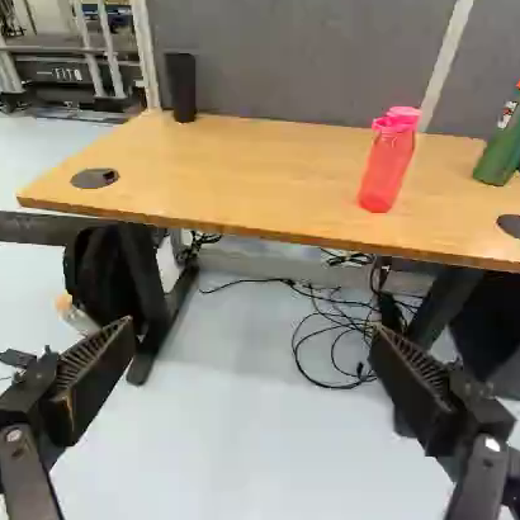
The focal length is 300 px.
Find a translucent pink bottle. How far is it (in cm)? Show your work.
Location: (390, 161)
Endpoints: (377, 211), (399, 107)
Span in the image = √((399 − 377)² + (211 − 107)²) = 106 px
Actual span ≈ 17.1 cm
Depth = focal length × actual span / span in the image = 300 × 17.1 / 106 = 48.4 cm
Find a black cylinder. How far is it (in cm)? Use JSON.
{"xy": [180, 86], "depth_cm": 82.6}
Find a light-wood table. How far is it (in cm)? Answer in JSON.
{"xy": [240, 173], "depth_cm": 66.1}
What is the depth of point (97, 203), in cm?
54.2
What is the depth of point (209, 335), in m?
1.156
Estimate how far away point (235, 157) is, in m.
0.724
